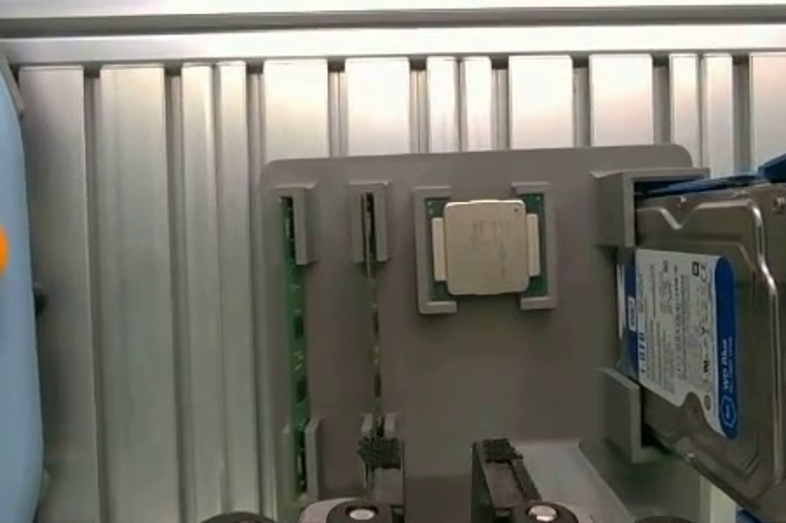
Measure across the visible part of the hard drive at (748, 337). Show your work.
True size ≈ 10.2 cm
Edge pixels: (745, 508), (752, 181)
Apparent size = √((752 − 745)² + (508 − 181)²) = 327 px
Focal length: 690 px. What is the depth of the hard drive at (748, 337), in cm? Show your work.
Depth = focal length × true size / apparent size = 690 × 10.2 / 327 = 21.5 cm
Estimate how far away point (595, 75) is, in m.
0.337
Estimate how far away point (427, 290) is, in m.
0.319
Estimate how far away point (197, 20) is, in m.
0.335
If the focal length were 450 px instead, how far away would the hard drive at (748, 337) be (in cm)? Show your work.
Depth = focal length × true size / apparent size = 450 × 10.2 / 327 = 14.0 cm
